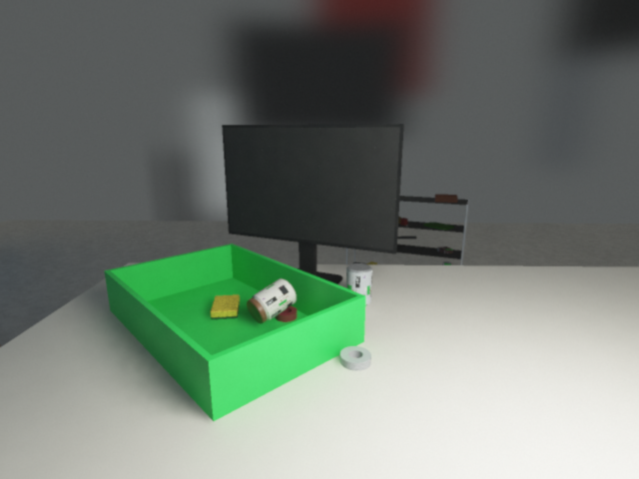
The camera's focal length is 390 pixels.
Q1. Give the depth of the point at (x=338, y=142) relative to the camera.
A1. 1160 mm

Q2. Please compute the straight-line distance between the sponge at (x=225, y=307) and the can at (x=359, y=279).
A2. 380 mm

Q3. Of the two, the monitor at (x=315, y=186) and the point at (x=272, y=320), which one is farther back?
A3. the monitor at (x=315, y=186)

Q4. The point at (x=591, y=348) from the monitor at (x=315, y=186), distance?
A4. 833 mm

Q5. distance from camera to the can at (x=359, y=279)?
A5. 1115 mm

